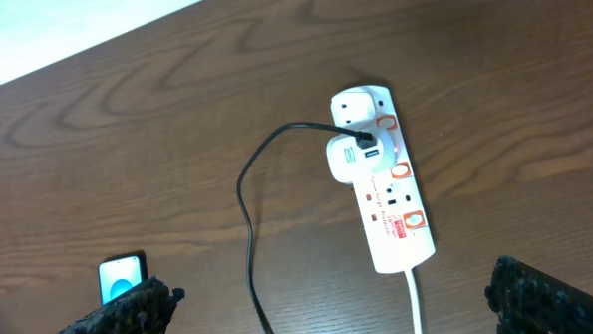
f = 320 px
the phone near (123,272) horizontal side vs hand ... left
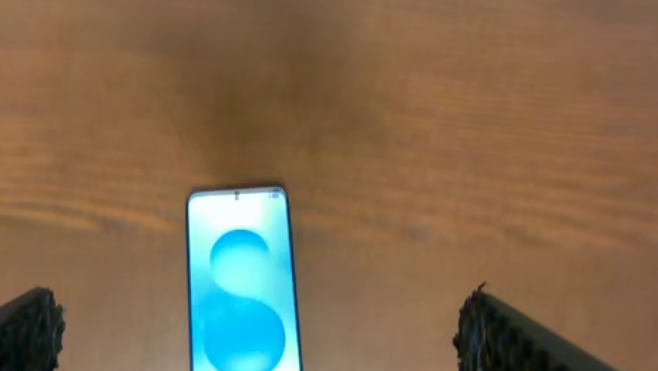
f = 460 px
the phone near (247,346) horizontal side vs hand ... left
